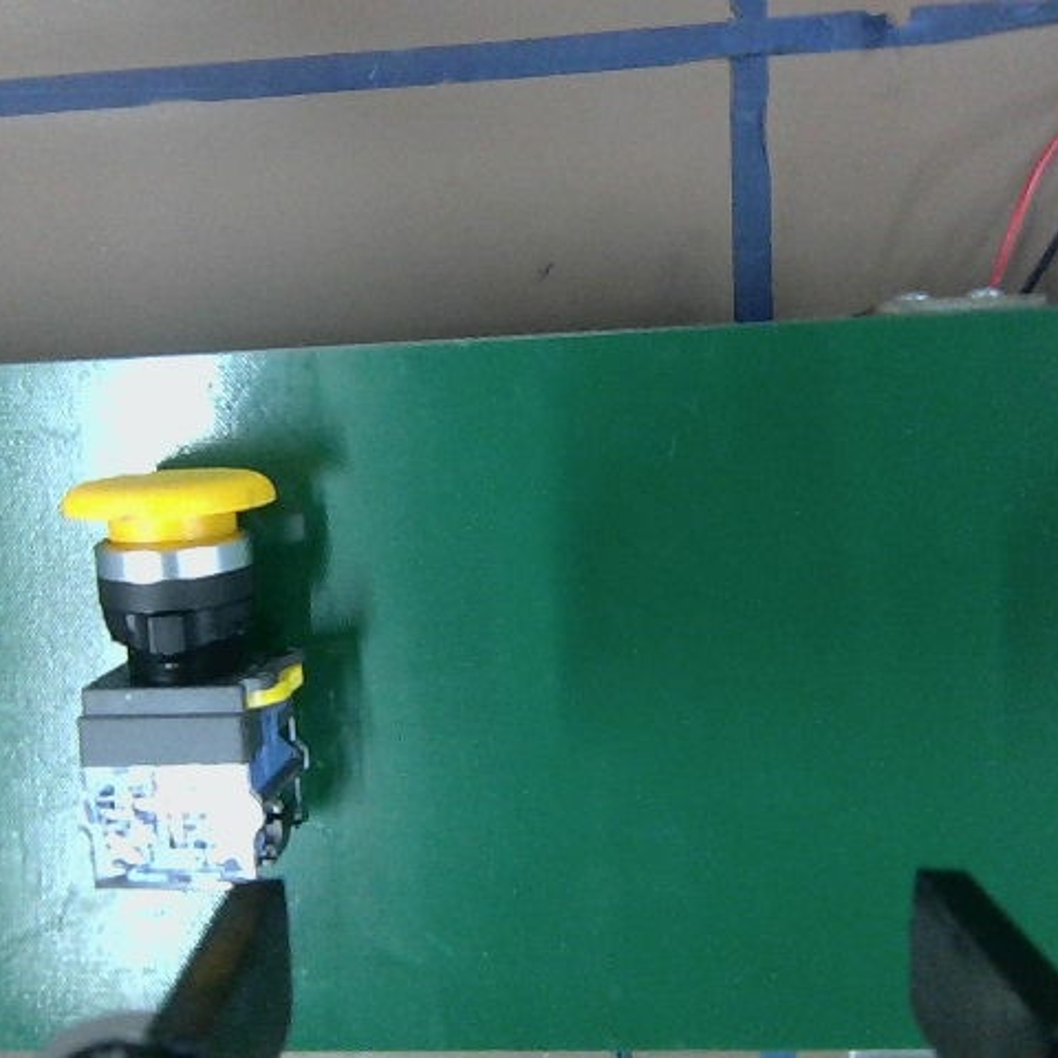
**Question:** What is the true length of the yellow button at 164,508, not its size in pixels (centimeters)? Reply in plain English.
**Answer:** It measures roughly 3.8 cm.

